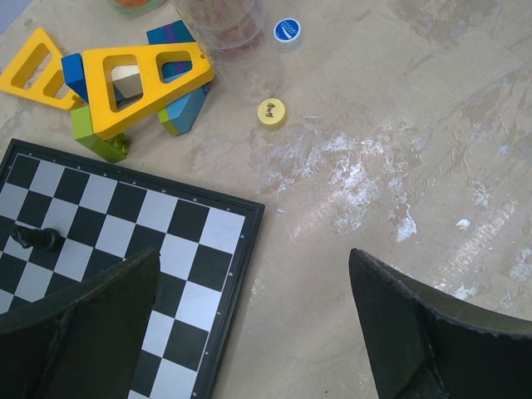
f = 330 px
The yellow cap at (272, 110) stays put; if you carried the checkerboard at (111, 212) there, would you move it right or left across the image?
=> Right.
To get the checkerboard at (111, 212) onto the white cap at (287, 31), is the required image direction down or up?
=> Up.
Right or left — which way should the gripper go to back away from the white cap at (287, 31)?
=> Left.
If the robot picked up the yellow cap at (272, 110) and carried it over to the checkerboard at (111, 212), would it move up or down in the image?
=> Down.
